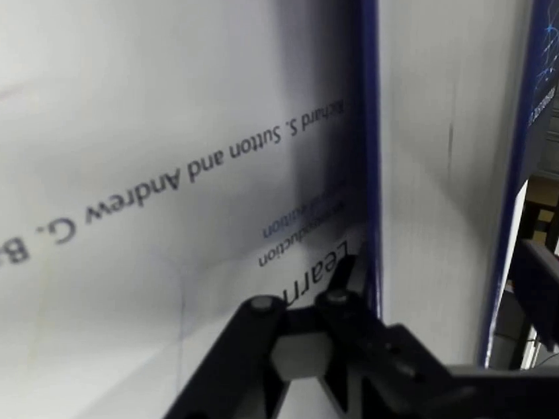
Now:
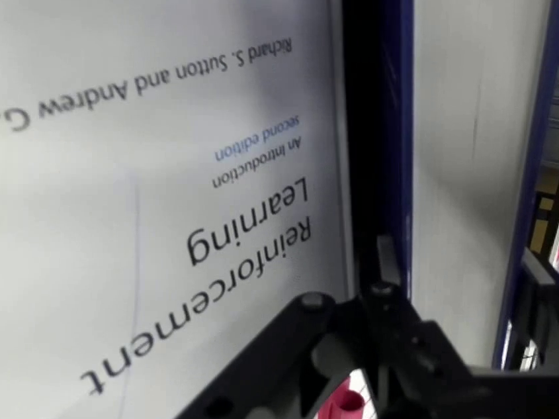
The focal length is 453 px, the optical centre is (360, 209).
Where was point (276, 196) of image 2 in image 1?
[318, 264]
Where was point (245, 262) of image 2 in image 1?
hidden
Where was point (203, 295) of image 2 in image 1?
hidden
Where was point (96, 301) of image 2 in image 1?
[135, 410]
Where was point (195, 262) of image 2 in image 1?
hidden
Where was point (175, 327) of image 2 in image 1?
hidden
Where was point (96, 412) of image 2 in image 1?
out of view
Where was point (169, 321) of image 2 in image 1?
hidden
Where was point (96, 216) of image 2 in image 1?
[139, 320]
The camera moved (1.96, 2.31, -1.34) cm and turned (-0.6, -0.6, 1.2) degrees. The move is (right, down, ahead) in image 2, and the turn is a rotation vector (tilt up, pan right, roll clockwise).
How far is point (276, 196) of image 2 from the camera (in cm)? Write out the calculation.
In image 1: (318, 264)
Lens distortion: small
With the camera's turn undone = (318, 264) rotated by (0.6, 0.6, -1.2) degrees = (324, 260)
Parallax in y = 260 - 196 = 64 px
Pixels from centre = 260 - 209 = 51 px
Depth = (focal length * move down - pixels from centre * move ahead) / parallax = (453 * 2.31 - 51 * (-1.34)) / 64 = (1046.43 - (-68.34)) / 64 = 1114.77 / 64 = 17.4 cm
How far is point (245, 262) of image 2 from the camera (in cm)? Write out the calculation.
In image 1: hidden, so can't triangulate
Estimated depth: about 17.0 cm
